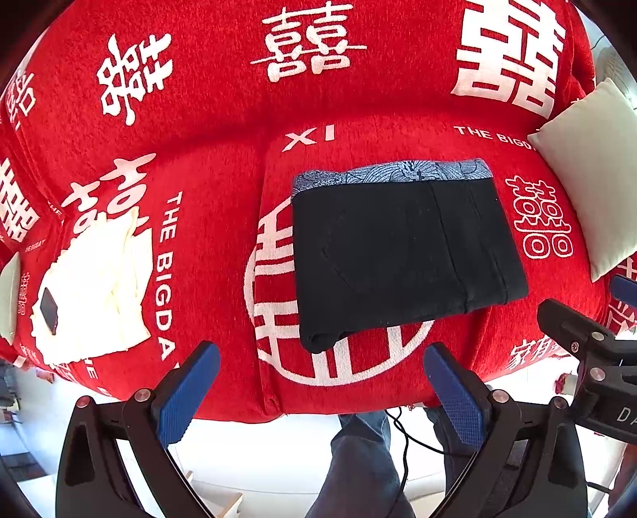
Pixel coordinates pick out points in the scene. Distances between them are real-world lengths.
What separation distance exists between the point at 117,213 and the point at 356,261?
0.53 meters

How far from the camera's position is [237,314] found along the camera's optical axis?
0.34 meters

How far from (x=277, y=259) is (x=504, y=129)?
58.8cm

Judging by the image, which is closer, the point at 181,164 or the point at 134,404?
the point at 134,404

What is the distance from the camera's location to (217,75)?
29.4 cm

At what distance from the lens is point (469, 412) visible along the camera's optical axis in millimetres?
65

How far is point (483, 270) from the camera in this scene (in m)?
0.23

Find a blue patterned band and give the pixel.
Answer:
(393, 173)

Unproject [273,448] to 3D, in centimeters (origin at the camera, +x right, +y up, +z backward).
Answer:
(-19.5, -74.3, -83.8)

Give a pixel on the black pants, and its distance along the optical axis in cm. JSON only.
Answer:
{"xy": [402, 255], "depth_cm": 25.3}

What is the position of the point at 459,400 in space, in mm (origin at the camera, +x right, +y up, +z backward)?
(53, -48, -73)

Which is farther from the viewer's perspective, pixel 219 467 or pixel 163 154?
pixel 219 467

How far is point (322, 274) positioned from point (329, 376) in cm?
14.7

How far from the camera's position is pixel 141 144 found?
1.224 ft

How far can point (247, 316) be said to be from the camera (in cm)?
34.1

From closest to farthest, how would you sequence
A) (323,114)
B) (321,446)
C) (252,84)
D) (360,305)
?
(360,305) < (252,84) < (323,114) < (321,446)

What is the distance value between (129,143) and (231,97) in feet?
0.83

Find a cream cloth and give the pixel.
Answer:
(95,287)

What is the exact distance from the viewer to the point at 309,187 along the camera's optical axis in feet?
0.92

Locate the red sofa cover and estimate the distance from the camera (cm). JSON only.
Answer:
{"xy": [223, 167], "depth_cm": 41.5}

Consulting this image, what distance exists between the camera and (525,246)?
30.1cm
